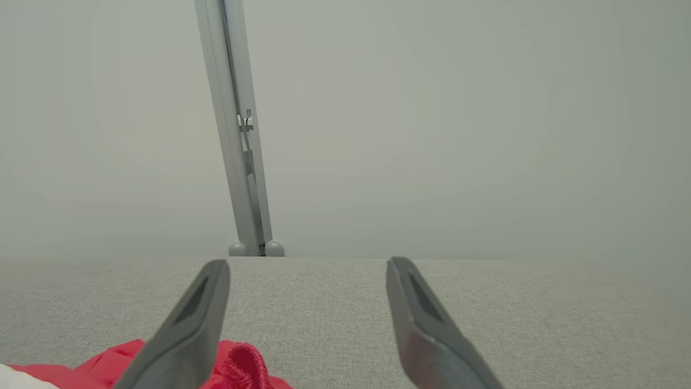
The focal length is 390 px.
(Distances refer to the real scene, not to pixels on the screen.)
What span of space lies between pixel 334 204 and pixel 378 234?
0.099m

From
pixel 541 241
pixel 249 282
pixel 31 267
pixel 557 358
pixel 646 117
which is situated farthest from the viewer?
pixel 541 241

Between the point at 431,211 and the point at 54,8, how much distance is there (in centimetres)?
73.4

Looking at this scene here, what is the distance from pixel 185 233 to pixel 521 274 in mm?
607

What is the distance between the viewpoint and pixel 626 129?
0.622 metres

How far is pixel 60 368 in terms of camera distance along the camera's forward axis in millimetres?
218

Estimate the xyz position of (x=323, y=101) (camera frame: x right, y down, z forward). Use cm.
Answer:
(-3.9, -15.2, 64.9)

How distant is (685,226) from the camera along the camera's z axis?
668 mm

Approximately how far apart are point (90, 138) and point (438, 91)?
0.632 meters

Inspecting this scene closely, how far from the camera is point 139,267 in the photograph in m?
0.446

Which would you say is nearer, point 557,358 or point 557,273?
point 557,358

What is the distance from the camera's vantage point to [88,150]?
0.699 m

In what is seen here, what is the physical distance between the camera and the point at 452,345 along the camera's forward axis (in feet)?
0.254

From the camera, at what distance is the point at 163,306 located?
36.1 centimetres

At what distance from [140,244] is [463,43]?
710 mm

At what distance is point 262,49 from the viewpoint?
2.047ft

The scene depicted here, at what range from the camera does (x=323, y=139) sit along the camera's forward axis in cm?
67.4

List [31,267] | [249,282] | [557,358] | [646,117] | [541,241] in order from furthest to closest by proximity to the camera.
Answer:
[541,241] > [646,117] > [31,267] > [249,282] > [557,358]

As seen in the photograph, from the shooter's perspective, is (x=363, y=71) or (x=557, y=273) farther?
(x=363, y=71)

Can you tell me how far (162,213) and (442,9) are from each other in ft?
2.002

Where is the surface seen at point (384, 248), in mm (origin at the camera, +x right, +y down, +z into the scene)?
(71, 105, 744)

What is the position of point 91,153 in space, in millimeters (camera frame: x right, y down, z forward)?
(-489, -79, 701)
